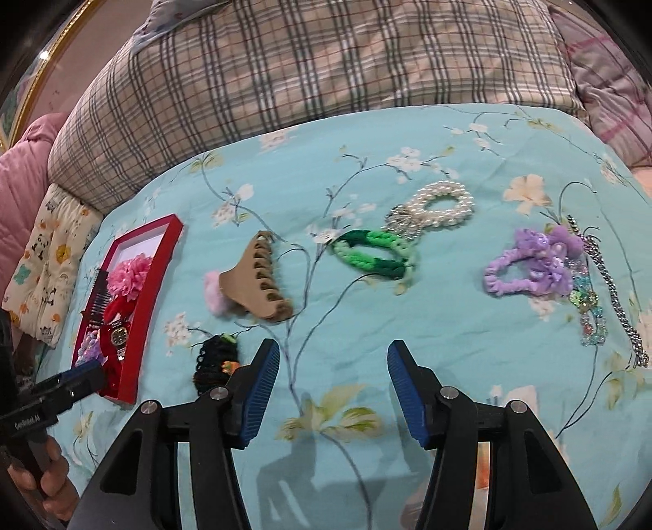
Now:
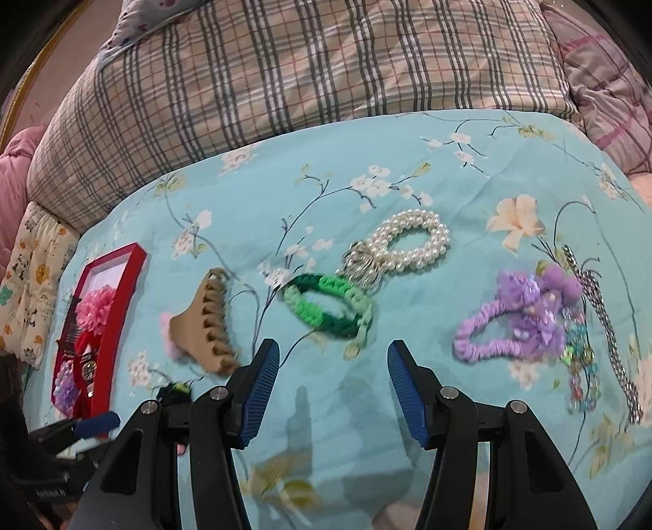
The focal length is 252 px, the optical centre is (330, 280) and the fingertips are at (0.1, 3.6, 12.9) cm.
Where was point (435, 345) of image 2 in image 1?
[468, 282]
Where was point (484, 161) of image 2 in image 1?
[499, 146]
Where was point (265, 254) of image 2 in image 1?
[311, 218]
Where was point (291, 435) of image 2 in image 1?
[349, 366]
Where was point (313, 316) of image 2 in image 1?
[366, 261]
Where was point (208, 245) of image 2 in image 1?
[251, 214]
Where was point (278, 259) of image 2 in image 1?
[325, 221]
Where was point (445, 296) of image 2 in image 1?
[473, 246]
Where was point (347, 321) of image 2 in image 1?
[396, 263]
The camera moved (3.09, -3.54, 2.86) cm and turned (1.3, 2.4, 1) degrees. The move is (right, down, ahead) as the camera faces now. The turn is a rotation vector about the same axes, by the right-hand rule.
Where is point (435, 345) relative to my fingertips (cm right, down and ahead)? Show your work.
In image 1: (468, 282)
Lens distortion: too large to triangulate
Depth by eye ~ 13.9 cm
Right of the camera ~ 6.3 cm
Down from the camera ~ 3.9 cm
From the fingertips = (right, down, depth) - fingertips = (6.3, 3.9, 13.9) - (0.1, 3.6, 12.9) = (6.2, 0.3, 1.0) cm
Would closing now pinch that exact spot? no
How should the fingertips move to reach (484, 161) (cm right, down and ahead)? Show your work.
In image 1: (499, 146)
Lens distortion: too large to triangulate
Depth by eye ~ 20.5 cm
Right of the camera ~ 16.0 cm
Down from the camera ~ -12.4 cm
From the fingertips = (right, down, depth) - fingertips = (16.0, -12.4, 20.5) - (0.1, 3.6, 12.9) = (15.9, -16.0, 7.6) cm
Would closing now pinch that exact spot? no
